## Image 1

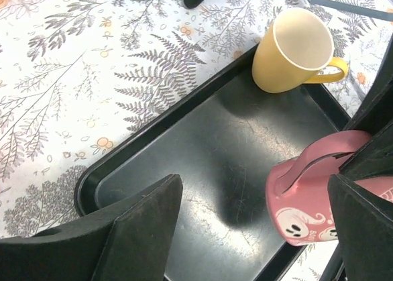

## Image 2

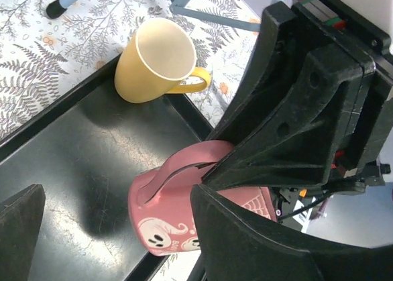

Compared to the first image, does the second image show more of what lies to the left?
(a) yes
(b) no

(b)

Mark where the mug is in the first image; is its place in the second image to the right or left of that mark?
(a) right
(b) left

(b)

